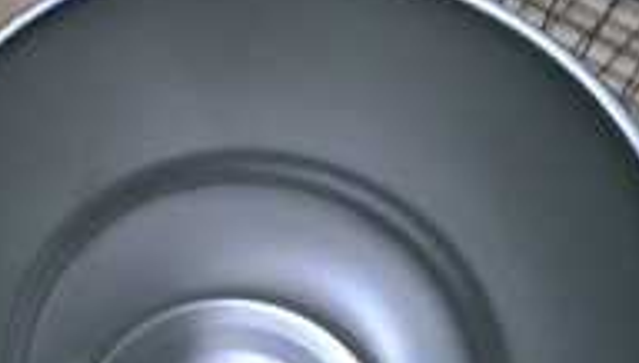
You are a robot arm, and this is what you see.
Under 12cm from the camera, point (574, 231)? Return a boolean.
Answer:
true
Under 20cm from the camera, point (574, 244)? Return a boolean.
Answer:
true
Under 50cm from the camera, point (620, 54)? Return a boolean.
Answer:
true
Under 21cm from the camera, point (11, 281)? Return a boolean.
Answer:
true
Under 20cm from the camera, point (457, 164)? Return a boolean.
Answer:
true
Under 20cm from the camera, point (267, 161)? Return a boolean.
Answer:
true
